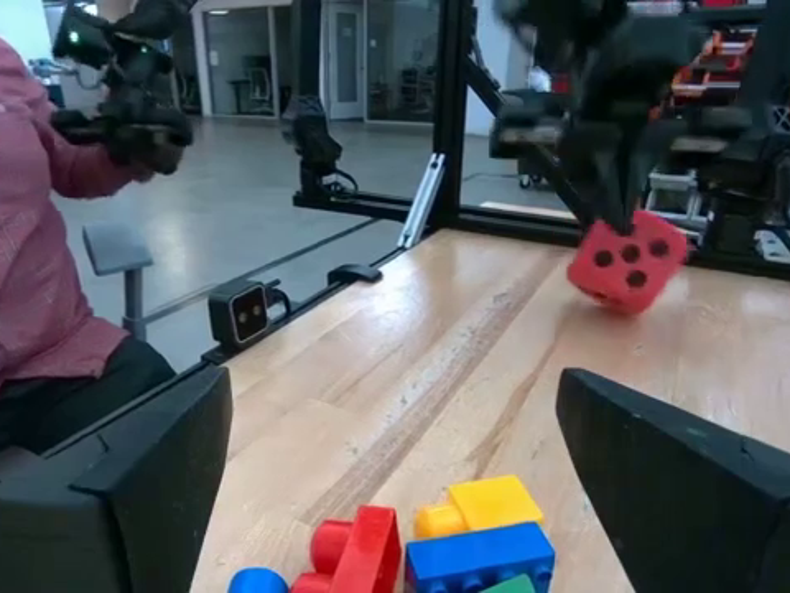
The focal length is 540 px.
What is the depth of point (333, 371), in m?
0.432
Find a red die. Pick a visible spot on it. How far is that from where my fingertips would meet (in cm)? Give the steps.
Where the fingertips would meet: at (398, 388), depth ≈ 10.9 cm
Red die: at (626, 262), depth ≈ 49.1 cm
Forward = object depth - fingertip depth = 49.1 - 10.9 = 38.2 cm
Right of the fingertips ≈ 24.8 cm
Down from the fingertips ≈ -5.1 cm
Distance = √(forward² + right² + down²) = √(38.2² + 24.8² + (-5.1)²) = 45.8 cm
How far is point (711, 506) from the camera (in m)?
0.067
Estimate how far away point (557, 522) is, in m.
0.286
